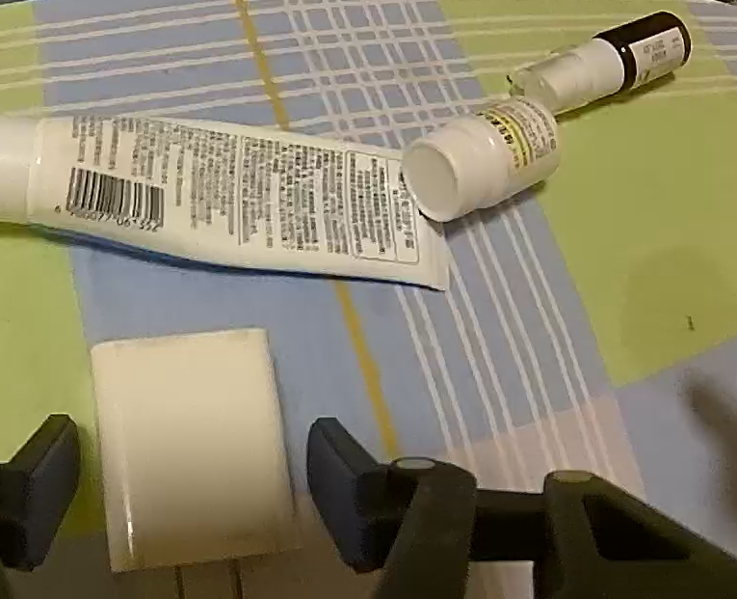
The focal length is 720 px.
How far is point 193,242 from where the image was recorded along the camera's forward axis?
182mm

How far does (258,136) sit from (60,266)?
0.067 m

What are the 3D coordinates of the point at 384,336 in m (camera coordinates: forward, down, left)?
(0.200, 0.010, -0.005)

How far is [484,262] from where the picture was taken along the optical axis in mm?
219

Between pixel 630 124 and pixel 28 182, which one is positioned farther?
pixel 630 124

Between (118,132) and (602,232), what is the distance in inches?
6.29

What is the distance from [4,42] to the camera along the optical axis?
0.654ft

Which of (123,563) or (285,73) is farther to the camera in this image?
(285,73)

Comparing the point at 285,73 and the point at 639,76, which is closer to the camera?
the point at 285,73

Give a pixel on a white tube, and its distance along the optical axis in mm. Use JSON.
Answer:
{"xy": [204, 195], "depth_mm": 187}

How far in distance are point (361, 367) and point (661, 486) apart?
105mm

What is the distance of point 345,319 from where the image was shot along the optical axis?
0.199 metres

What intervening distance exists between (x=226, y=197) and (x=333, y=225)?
31mm

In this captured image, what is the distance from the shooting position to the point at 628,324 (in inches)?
8.94

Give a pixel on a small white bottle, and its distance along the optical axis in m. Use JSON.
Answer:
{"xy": [488, 156], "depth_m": 0.199}

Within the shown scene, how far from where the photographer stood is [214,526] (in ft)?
0.475

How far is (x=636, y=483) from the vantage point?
207 mm

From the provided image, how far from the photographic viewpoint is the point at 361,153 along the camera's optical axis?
0.693 feet

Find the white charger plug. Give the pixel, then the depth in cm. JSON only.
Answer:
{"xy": [195, 450], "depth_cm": 14.7}

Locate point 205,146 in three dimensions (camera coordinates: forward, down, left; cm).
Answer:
(19.0, -4.2, 4.4)

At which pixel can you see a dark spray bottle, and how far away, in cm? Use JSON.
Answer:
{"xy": [614, 65], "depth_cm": 24.4}
